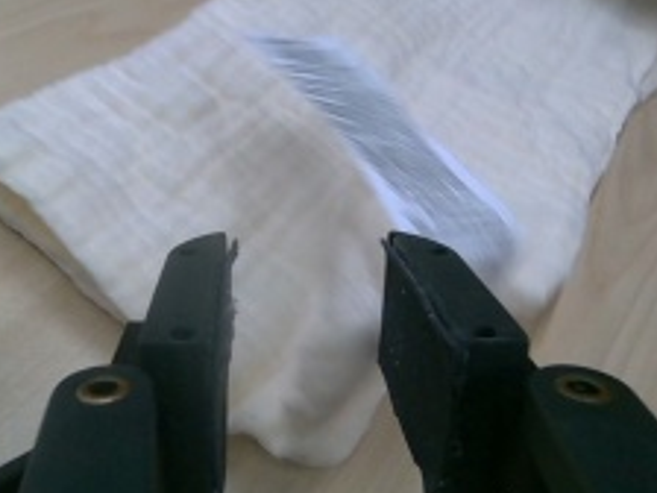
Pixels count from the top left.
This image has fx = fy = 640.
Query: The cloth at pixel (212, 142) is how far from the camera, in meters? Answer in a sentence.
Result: The range from the camera to the cloth at pixel (212, 142) is 0.181 meters.
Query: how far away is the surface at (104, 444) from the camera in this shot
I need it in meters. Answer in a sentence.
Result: The surface at (104, 444) appears at a camera distance of 0.059 meters.
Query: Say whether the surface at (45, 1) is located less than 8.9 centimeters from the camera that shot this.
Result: No.
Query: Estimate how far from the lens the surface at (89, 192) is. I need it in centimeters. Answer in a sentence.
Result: Relative to the camera, the surface at (89, 192) sits at a depth of 16.0 centimeters.
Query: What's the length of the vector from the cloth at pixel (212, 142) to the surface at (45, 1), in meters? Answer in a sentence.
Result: Measured in 3D, the distance from the cloth at pixel (212, 142) to the surface at (45, 1) is 0.093 meters.
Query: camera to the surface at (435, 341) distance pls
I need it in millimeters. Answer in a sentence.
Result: The distance from the camera to the surface at (435, 341) is 81 millimeters.
